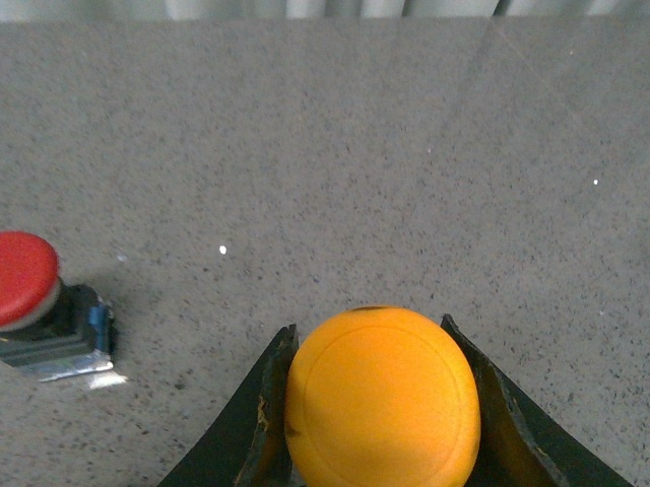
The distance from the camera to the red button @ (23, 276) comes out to 137 millimetres.
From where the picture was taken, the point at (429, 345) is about 78 millimetres away.
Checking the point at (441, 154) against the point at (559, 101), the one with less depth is the point at (441, 154).
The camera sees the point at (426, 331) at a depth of 80 millimetres.
